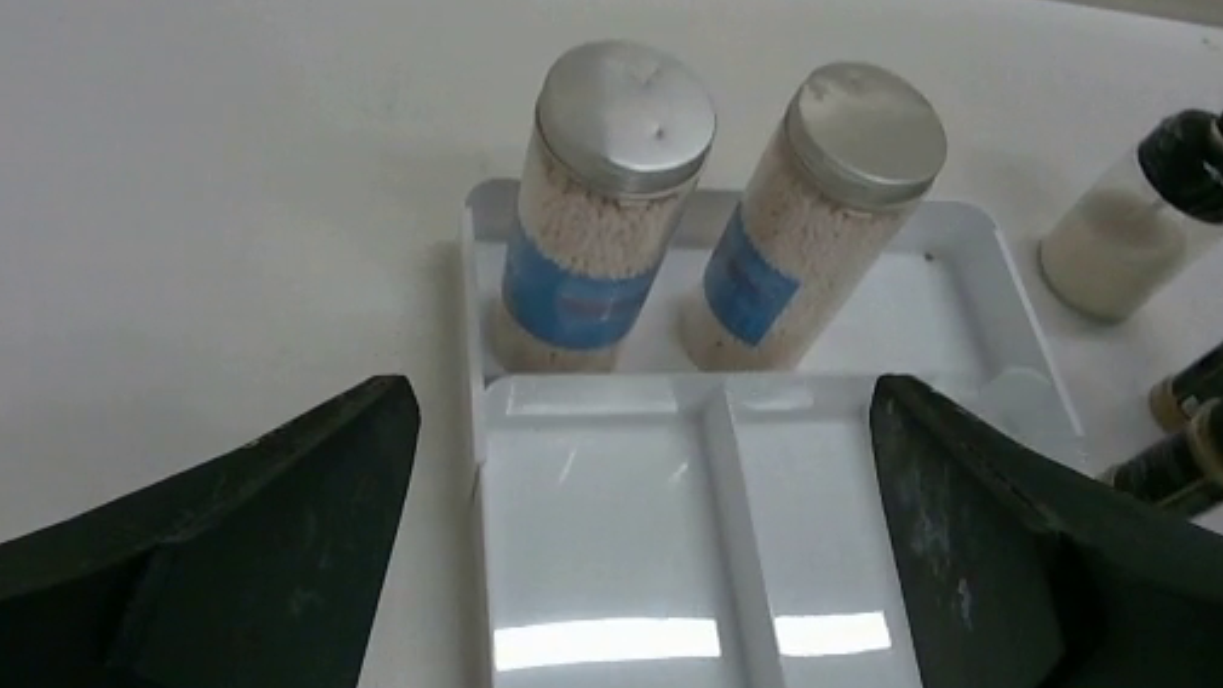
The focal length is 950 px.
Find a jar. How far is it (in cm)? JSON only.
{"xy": [626, 115], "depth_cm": 30.1}
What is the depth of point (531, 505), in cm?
37.6
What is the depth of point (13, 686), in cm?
6.1
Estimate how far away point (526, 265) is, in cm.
34.8
